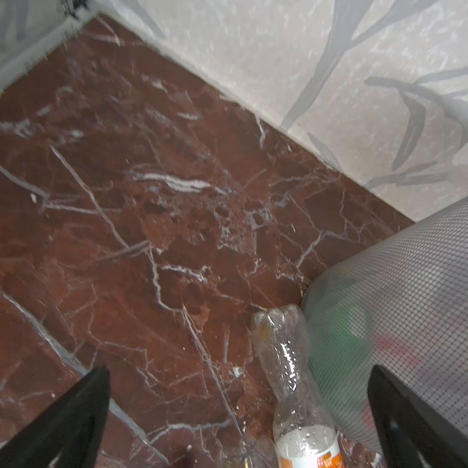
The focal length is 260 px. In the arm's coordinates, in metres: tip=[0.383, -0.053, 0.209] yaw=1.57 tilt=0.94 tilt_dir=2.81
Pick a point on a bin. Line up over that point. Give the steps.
Bin: pixel (452, 303)
Spot straight below the gripper: (151, 365)
Error right in the image ≈ 0.166 m
Error up in the image ≈ 0.038 m
Image right, in the arm's axes = (cos(yaw), sin(yaw)) = (cos(1.57), sin(1.57)) = (0.001, 1.000)
Image up, in the arm's axes = (-sin(yaw), cos(yaw)) = (-1.000, 0.001)
Move = error right · image right + error up · image up = 0.166 · (0.001, 1.000) + 0.038 · (-1.000, 0.001) = (-0.038, 0.166) m
Target = tip + move = (0.383, -0.053) + (-0.038, 0.166) = (0.345, 0.113) m
Distance to move = √((-0.038)² + 0.166²) = 0.170 m
Lined up to begin with (within 0.02 m)? 0.170 ≥ 0.02, so no
